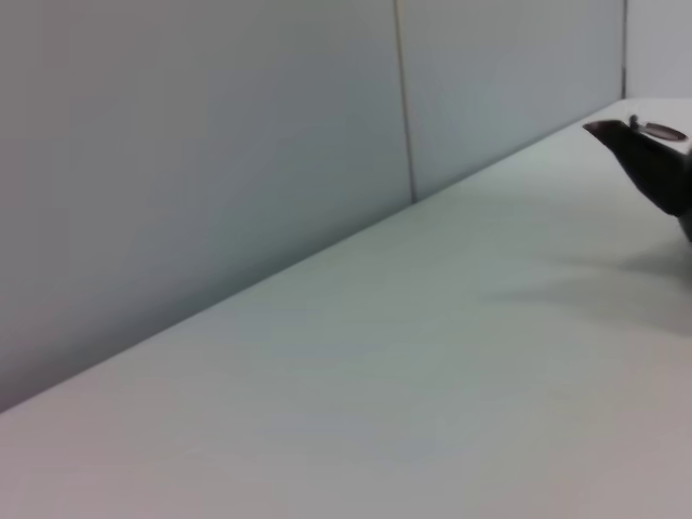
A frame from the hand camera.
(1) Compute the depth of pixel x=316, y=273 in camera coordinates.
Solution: 18.4 inches
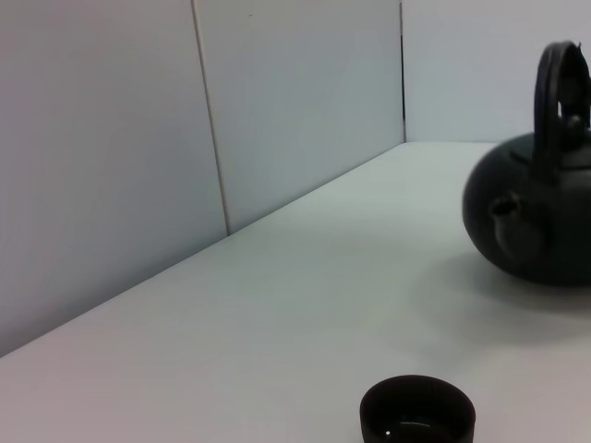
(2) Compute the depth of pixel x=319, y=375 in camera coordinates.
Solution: 13.2 inches
